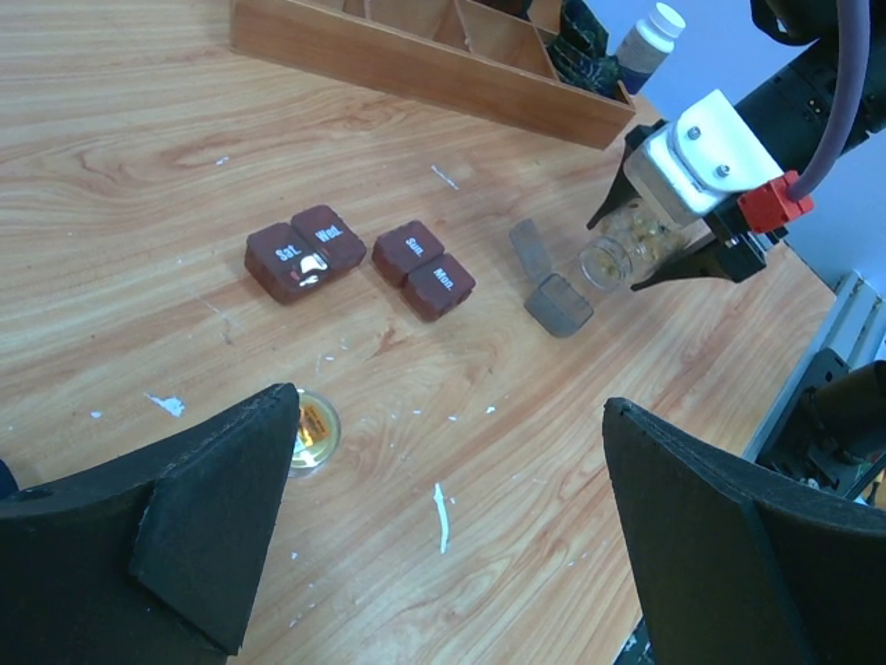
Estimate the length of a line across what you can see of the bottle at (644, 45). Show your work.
True size ≈ 4.6 cm
Endpoints: (629, 32), (662, 60)
Apparent size = sqrt((662 - 629)^2 + (60 - 32)^2) = 43 px
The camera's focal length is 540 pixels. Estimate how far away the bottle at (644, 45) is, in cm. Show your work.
Depth = focal length * true size / apparent size = 540 * 4.6 / 43 = 57.8 cm
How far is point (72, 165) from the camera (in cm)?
27.9
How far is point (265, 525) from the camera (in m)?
0.127
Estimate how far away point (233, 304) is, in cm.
27.9
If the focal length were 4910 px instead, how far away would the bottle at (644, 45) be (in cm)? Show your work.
Depth = focal length * true size / apparent size = 4910 * 4.6 / 43 = 525.3 cm
